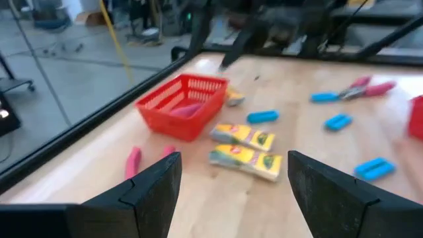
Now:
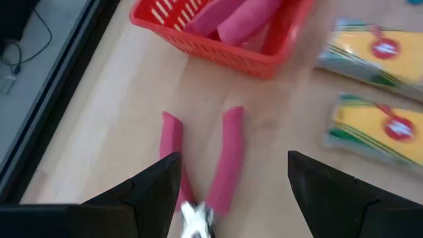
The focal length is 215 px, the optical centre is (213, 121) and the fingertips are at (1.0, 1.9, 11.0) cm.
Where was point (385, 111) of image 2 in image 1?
[232, 146]
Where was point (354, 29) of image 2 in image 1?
[225, 124]
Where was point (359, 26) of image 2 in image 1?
[227, 123]
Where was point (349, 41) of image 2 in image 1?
[222, 127]
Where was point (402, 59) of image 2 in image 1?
[239, 132]
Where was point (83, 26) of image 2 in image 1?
[103, 110]
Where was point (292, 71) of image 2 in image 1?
[202, 140]
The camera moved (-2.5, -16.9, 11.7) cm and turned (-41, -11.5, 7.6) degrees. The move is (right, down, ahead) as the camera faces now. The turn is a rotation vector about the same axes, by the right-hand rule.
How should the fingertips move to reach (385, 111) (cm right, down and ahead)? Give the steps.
Same point in image 1: (232, 146)
Lens distortion: small
Without the rotation = (232, 146) rotated by (41, 11.5, -7.6) degrees = (280, -37)
Disparity in y = -37 − 111 = -148 px
Pixels from centre = -37 − 121 = -158 px
Depth = (focal length × move down − pixels from centre × move ahead) ÷ disparity = (215 × (-16.9) − (-158) × 11.7) ÷ (-148) = (-3633.5 − (-1848.6)) ÷ (-148) = -1784.9 ÷ (-148) = 12.1 cm
Right of the camera ≈ 9.9 cm
Down from the camera ≈ -0.6 cm
From the fingertips = (right, down, depth) − fingertips = (9.9, -0.6, 12.1) − (1.0, 1.9, 11.0) = (8.9, -2.5, 1.1) cm
If I closed now, would that point be between the fingertips? no
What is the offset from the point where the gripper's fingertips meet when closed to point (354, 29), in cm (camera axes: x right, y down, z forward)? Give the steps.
Same point in image 1: (225, 124)
Lens distortion: small
Without the rotation = (225, 124) rotated by (41, 11.5, -7.6) degrees = (270, -71)
Disparity in y = -71 − 29 = -100 px
Pixels from centre = -71 − 121 = -192 px
Depth = (focal length × move down − pixels from centre × move ahead) ÷ disparity = (215 × (-16.9) − (-192) × 11.7) ÷ (-100) = (-3633.5 − (-2246.4)) ÷ (-100) = -1387.1 ÷ (-100) = 13.9 cm
Right of the camera ≈ 9.3 cm
Down from the camera ≈ -6.0 cm
From the fingertips = (right, down, depth) − fingertips = (9.3, -6.0, 13.9) − (1.0, 1.9, 11.0) = (8.3, -7.9, 2.9) cm
If I closed now, would that point be between the fingertips? no
